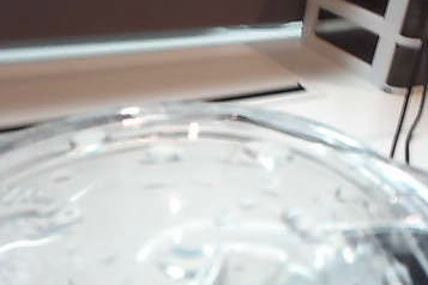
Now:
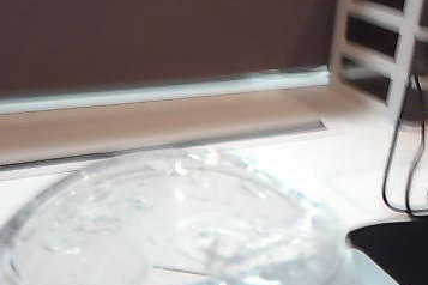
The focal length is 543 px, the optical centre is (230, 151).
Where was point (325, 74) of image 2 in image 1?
[298, 30]
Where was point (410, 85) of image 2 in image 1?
[402, 44]
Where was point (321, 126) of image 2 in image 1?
[300, 88]
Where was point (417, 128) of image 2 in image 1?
[403, 91]
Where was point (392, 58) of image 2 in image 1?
[381, 13]
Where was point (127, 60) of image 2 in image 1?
[77, 10]
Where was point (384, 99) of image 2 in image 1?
[368, 59]
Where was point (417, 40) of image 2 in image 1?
out of view
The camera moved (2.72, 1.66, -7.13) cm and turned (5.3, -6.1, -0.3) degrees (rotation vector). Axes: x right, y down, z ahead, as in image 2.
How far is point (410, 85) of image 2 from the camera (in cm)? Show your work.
Match in image 1: (402, 44)
Lens distortion: small
Without the rotation = (402, 44) rotated by (-5.3, 6.1, 0.3) degrees = (466, 93)
Disparity in x = 466 - 410 = 56 px
Pixels from centre = 466 - 230 = 236 px
Depth = (focal length × move right - pixels from centre × move ahead) / disparity = (543 × 2.72 - 236 × (-7.13)) / 56 = (1476.96 - (-1682.68)) / 56 = 3159.64 / 56 = 56.4 cm
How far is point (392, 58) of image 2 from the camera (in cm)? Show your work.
Match in image 1: (381, 13)
Lens distortion: small
Without the rotation = (381, 13) rotated by (-5.3, 6.1, 0.3) degrees = (442, 62)
Disparity in x = 442 - 392 = 50 px
Pixels from centre = 442 - 230 = 212 px
Depth = (focal length × move right - pixels from centre × move ahead) / disparity = (543 × 2.72 - 212 × (-7.13)) / 50 = (1476.96 - (-1511.56)) / 50 = 2988.52 / 50 = 59.8 cm
